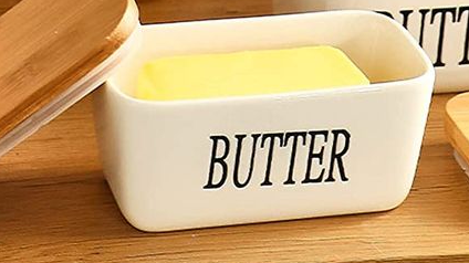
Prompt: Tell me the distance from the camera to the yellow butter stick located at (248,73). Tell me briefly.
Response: That's 1.036 m.

